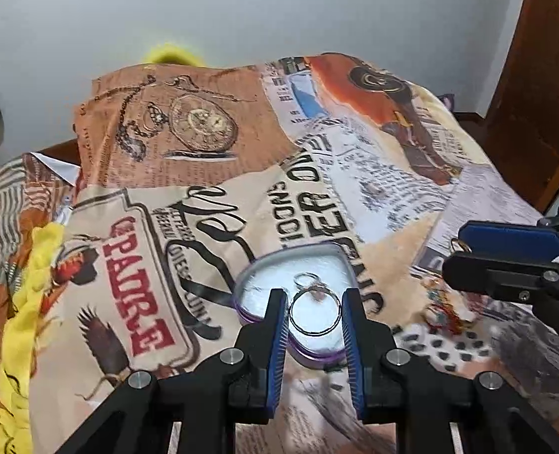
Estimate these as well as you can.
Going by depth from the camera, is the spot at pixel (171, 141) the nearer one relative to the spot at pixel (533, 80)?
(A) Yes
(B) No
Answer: A
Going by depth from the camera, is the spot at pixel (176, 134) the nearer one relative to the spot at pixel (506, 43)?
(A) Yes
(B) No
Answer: A
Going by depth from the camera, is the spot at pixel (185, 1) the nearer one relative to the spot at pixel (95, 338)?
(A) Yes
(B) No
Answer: B
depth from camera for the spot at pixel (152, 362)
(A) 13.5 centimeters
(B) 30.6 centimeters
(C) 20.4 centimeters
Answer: C
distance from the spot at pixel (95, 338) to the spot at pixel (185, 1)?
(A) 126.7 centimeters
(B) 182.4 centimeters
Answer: A
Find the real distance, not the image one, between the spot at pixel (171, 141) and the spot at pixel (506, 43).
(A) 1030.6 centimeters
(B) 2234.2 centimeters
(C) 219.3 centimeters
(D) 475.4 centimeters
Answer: C
